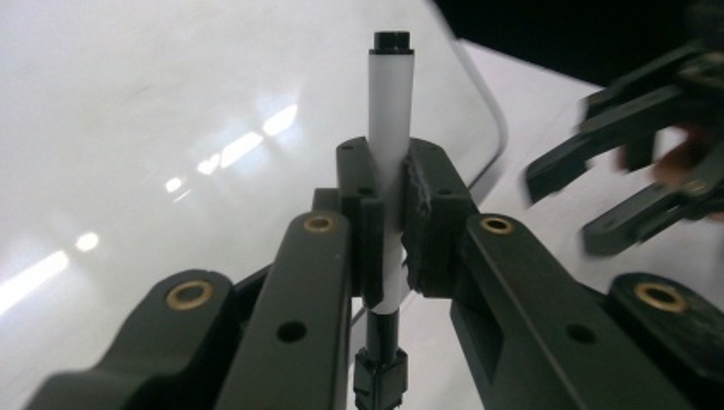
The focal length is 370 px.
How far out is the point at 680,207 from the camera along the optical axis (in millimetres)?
157

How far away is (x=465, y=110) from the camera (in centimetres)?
29.8

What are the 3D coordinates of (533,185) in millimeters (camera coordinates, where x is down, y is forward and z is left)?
(-10, 195, -92)

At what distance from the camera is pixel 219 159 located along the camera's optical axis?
0.622ft

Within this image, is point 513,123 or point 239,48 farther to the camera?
point 513,123

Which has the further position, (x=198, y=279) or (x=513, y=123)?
(x=513, y=123)

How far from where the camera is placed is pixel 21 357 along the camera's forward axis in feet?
0.45

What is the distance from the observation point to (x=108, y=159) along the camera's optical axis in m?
0.16

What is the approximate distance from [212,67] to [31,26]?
2.91 inches

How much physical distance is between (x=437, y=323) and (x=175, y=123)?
19.4 cm

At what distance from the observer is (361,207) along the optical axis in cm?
8.3

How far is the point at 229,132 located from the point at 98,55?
6.6cm

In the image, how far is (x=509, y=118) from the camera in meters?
0.40

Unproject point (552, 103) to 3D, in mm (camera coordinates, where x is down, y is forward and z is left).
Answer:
(-115, 419, -219)

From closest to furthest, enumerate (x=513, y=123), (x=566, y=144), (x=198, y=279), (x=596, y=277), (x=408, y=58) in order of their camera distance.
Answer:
(x=198, y=279)
(x=408, y=58)
(x=566, y=144)
(x=596, y=277)
(x=513, y=123)

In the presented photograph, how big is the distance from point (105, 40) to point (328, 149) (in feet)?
0.40

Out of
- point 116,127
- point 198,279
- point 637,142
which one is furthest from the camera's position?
point 637,142

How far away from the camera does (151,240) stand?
0.17m

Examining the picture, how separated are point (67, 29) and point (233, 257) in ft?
0.42

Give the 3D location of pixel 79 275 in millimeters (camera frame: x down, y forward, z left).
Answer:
(29, 150, 115)

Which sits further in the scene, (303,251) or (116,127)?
(116,127)

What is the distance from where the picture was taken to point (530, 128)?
38.6 cm

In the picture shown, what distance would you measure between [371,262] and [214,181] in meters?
0.13
